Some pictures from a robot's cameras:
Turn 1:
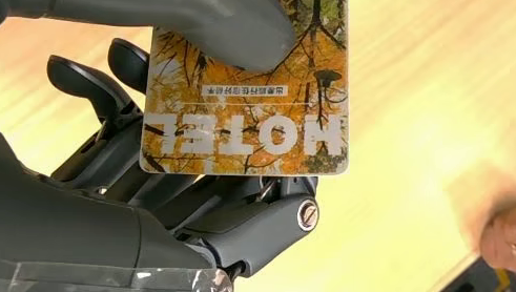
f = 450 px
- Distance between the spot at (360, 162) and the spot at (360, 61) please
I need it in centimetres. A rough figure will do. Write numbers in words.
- eight centimetres
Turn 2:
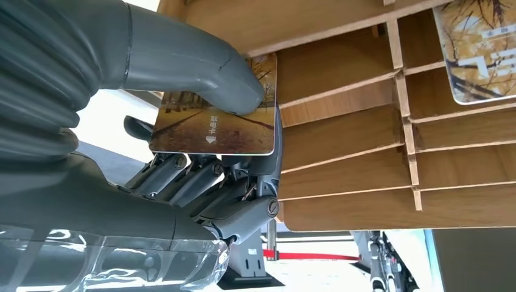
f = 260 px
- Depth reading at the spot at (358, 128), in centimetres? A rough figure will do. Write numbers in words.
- sixteen centimetres
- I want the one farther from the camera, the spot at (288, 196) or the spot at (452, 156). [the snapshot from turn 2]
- the spot at (288, 196)
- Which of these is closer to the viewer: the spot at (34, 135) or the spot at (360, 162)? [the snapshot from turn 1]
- the spot at (34, 135)
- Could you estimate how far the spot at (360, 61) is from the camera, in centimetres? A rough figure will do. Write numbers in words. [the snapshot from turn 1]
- thirty centimetres
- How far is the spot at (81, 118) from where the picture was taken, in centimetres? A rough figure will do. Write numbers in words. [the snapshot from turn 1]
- twenty-five centimetres
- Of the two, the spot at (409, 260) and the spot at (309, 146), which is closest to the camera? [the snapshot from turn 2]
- the spot at (309, 146)
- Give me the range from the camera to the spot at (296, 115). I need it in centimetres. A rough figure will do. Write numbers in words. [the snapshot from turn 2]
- eighteen centimetres
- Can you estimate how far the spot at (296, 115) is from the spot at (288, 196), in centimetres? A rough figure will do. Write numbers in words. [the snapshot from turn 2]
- six centimetres
